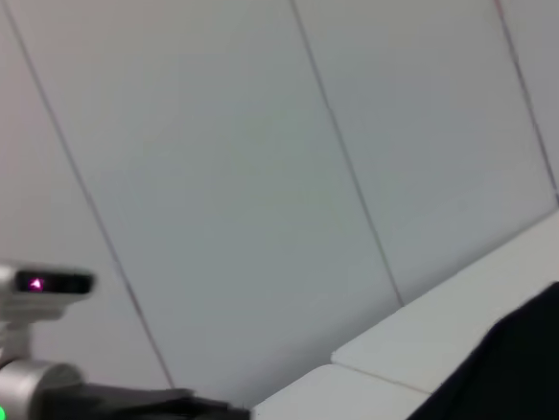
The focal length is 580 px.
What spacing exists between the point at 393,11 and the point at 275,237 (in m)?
0.418

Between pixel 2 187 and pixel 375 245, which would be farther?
pixel 375 245

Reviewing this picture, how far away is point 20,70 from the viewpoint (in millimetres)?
760

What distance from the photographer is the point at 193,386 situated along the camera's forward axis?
854 millimetres

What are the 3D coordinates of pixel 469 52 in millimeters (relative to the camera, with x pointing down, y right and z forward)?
(-273, 329, 1020)

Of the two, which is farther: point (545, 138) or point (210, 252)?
point (545, 138)

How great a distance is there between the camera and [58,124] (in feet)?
2.555

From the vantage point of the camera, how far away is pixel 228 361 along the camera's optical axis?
2.868 feet

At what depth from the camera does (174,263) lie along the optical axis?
0.842 metres

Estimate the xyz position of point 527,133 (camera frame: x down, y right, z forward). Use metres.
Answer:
(-0.140, 0.455, 1.076)

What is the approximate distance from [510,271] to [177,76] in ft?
1.905

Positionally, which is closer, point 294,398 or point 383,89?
point 294,398

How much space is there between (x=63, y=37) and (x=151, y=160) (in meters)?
0.195

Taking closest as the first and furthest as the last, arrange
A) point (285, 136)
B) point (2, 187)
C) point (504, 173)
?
point (2, 187) < point (285, 136) < point (504, 173)

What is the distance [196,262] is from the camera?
853mm

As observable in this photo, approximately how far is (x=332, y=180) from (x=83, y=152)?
0.378m

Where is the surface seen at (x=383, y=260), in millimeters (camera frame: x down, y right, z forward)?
(84, 173, 972)

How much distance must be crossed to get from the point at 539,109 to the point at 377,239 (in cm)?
39.1

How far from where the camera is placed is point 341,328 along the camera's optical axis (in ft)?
3.095

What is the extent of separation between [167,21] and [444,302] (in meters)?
0.582

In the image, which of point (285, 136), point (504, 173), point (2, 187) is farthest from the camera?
point (504, 173)

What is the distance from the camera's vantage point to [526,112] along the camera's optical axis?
1072 millimetres

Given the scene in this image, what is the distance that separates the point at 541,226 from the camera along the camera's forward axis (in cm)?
104.4
